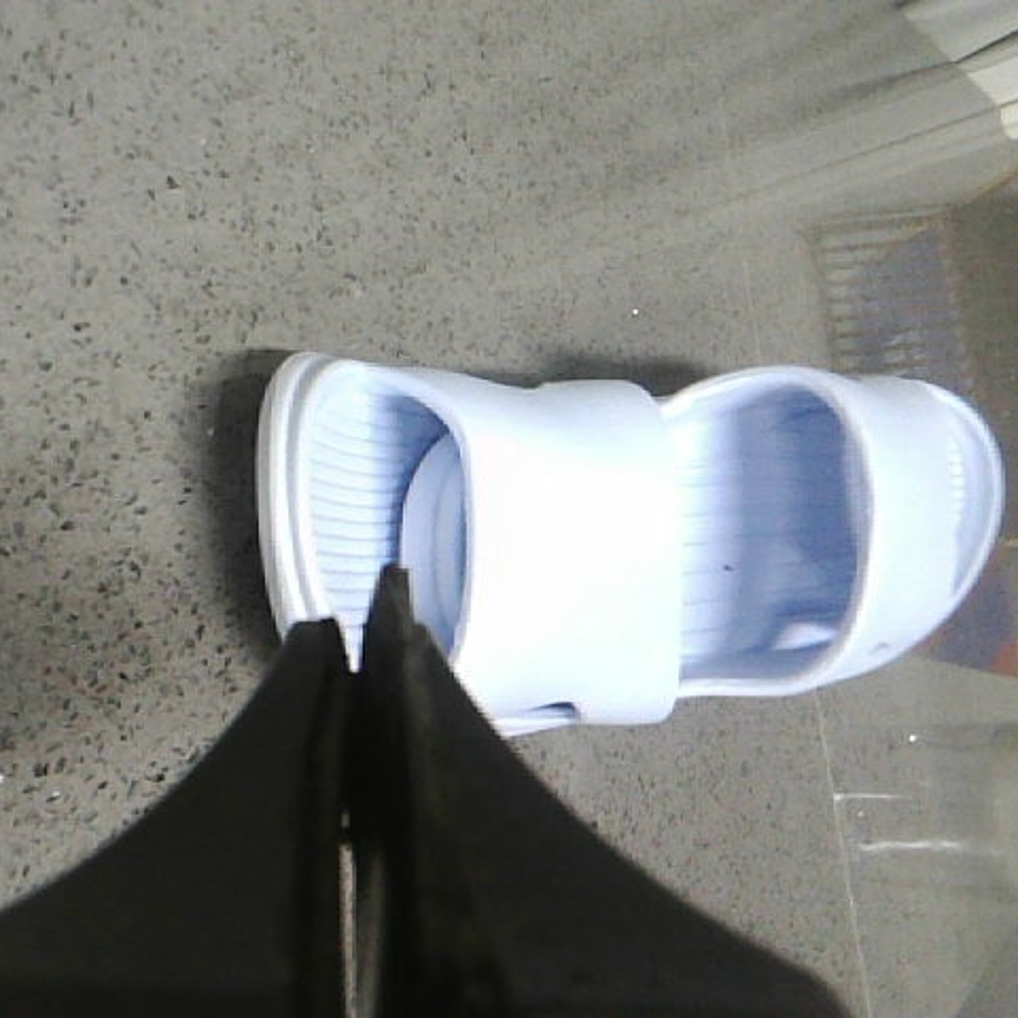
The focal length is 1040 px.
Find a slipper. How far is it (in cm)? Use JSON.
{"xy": [616, 552], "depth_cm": 26.7}
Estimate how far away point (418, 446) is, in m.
0.261
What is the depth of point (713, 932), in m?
0.064
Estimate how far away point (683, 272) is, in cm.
45.7
